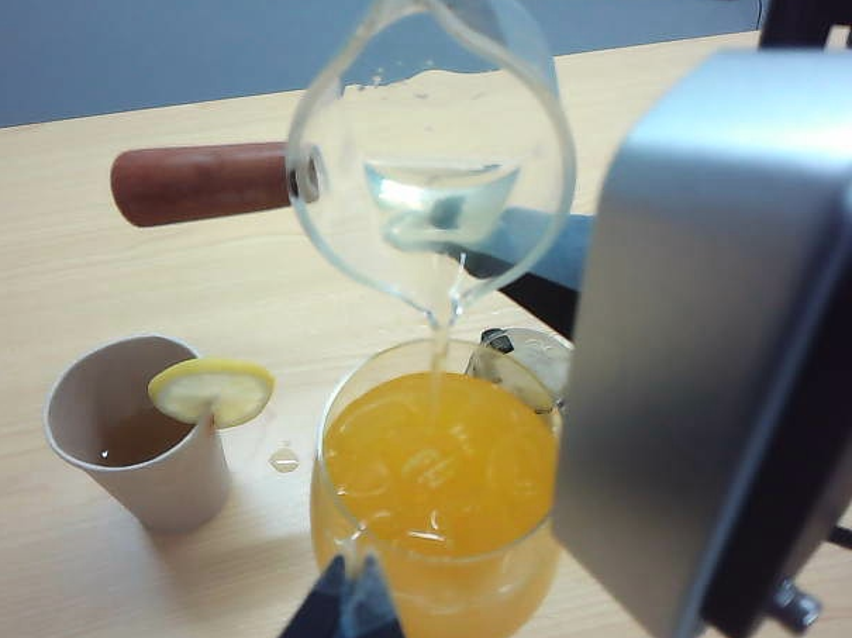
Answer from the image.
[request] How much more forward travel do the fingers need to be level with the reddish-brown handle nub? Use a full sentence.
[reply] Moving straight along its axis, the tool tip reaches the level of the reddish-brown handle nub after 8.4 cm.
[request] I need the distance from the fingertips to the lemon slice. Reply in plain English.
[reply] Straight-line range from the fingertips to the lemon slice: 20.7 cm.
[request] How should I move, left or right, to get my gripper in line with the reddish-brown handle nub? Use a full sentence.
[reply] Measured against the claw, the reddish-brown handle nub lies left.
